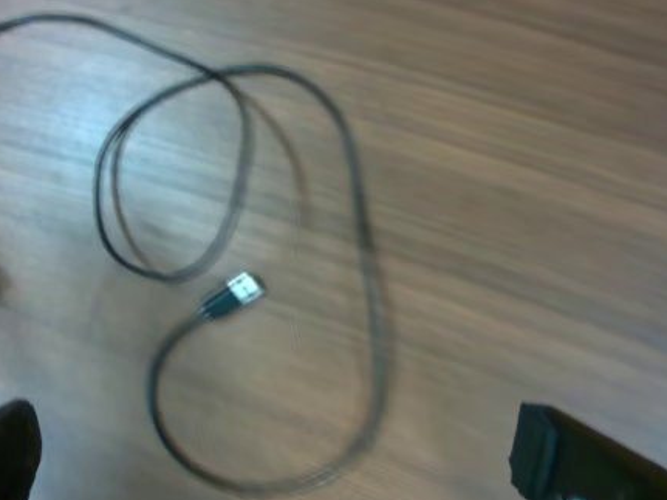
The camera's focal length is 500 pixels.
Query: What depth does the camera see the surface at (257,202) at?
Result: 27.2 centimeters
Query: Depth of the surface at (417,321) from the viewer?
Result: 26.6 centimeters
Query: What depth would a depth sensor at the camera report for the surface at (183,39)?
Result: 27.8 centimeters
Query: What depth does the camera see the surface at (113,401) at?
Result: 27.1 centimeters
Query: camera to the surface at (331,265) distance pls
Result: 26.9 centimeters
